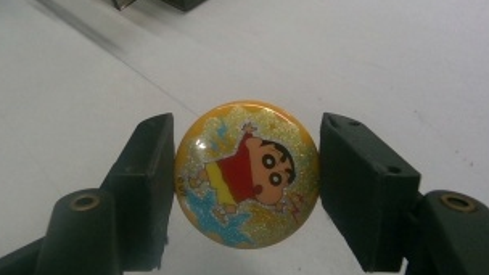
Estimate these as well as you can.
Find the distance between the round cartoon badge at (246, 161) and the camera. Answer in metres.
Around 0.088 m.
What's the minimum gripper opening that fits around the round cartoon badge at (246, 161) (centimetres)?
Around 3.7 cm.
